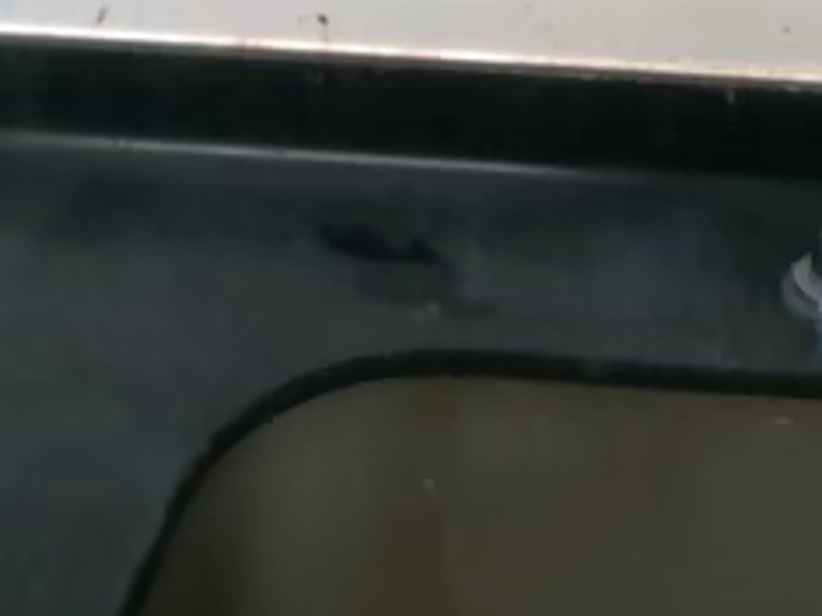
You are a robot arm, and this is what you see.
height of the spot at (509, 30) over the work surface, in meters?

About 0.059 metres.

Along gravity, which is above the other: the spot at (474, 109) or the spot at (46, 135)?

The spot at (474, 109).

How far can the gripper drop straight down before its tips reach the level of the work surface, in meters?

About 0.166 metres.

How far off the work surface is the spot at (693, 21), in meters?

About 0.067 metres.

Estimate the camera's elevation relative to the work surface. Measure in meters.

About 0.243 metres.

